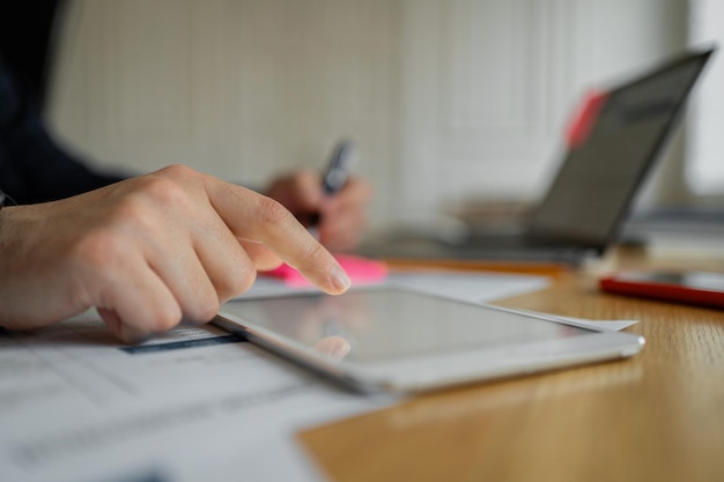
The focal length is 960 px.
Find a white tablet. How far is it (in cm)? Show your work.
Position in the image: (415, 339)
Opposite edges: (214, 321), (637, 349)
Size in the image = √((637 - 214)² + (349 - 321)²) = 424 px
Actual size ≈ 20.6 cm
Depth = focal length × actual size / size in the image = 960 × 20.6 / 424 = 46.6 cm
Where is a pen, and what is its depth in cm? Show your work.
Position in the image: (335, 175)
Opposite edges: (311, 232), (351, 142)
Size in the image = √((351 - 311)² + (232 - 142)²) = 98 px
Actual size ≈ 8.9 cm
Depth = focal length × actual size / size in the image = 960 × 8.9 / 98 = 87.2 cm
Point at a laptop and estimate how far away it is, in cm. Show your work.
Position in the image: (582, 176)
Opposite edges: (370, 256), (710, 54)
Size in the image = √((710 - 370)² + (256 - 54)²) = 395 px
Actual size ≈ 32.9 cm
Depth = focal length × actual size / size in the image = 960 × 32.9 / 395 = 80.0 cm
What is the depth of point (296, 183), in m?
0.848
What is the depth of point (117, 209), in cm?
46.9
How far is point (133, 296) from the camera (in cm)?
46.0
